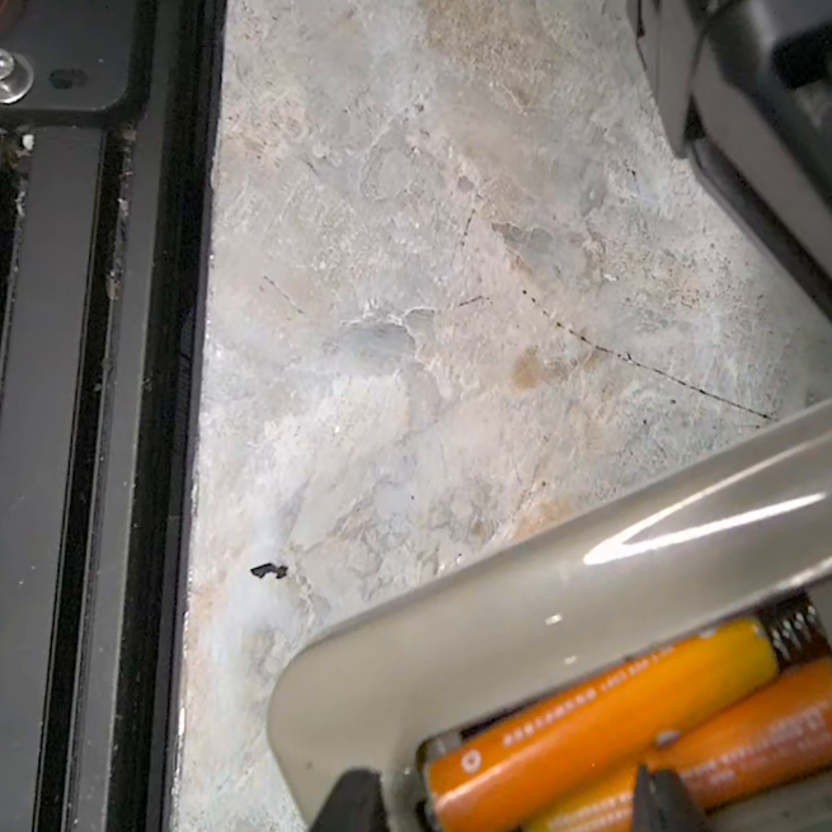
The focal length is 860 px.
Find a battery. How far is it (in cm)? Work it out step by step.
Pixel: (588, 731)
Edges: (432, 816), (807, 606)
Size in the image = sqrt((807 - 432)^2 + (816 - 606)^2) = 430 px
True size: about 5.0 cm
Distance = focal length * true size / size in the image = 860 * 5.0 / 430 = 10.0 cm
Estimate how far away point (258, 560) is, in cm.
23.9
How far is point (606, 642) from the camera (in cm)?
10.2
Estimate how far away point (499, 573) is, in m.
0.108
